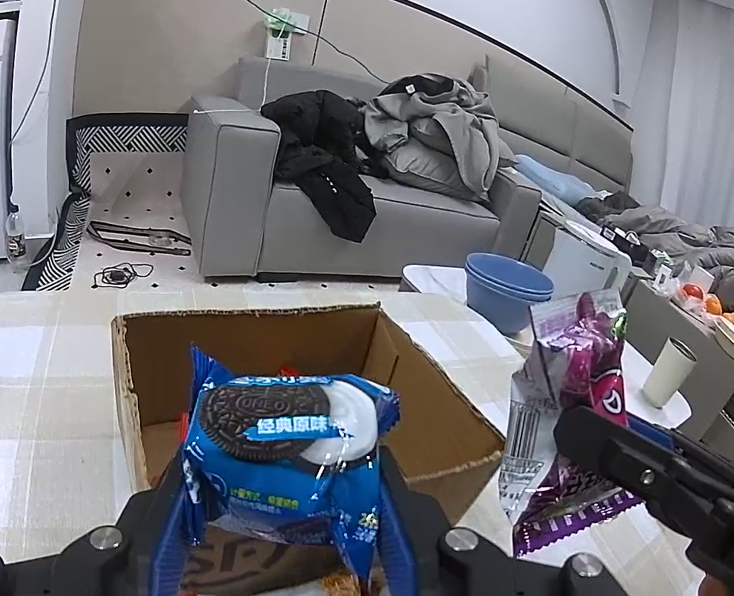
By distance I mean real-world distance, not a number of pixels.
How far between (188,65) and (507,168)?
209.5 cm

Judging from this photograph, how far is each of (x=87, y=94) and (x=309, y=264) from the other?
1.657 m

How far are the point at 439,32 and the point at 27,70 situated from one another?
2623 millimetres

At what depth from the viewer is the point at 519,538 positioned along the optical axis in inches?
6.58

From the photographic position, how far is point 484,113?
8.559 ft

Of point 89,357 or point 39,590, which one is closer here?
point 39,590

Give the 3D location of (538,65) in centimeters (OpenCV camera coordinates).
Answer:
(158.8, -203.6, 324.9)

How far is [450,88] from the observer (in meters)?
2.473

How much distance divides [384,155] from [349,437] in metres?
2.460

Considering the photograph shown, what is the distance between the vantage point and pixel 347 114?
202.7 cm

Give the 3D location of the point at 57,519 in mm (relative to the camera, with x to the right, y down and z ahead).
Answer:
(-246, 179, 256)

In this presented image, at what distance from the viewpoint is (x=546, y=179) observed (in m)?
3.040

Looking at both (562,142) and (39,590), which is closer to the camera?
(39,590)

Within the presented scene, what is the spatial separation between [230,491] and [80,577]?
0.048m

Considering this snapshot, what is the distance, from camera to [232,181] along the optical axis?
5.502 ft

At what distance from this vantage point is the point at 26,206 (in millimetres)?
1544

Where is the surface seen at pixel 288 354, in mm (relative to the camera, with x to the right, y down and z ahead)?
(-77, 55, 425)

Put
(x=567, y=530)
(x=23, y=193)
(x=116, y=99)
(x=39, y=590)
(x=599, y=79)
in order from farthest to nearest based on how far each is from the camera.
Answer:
1. (x=599, y=79)
2. (x=116, y=99)
3. (x=23, y=193)
4. (x=567, y=530)
5. (x=39, y=590)

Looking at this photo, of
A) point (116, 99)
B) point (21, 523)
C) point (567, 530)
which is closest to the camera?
point (567, 530)

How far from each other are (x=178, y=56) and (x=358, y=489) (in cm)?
267.7

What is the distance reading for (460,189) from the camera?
2.580m

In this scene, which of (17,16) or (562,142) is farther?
(562,142)

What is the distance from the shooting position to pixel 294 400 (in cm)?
11.1
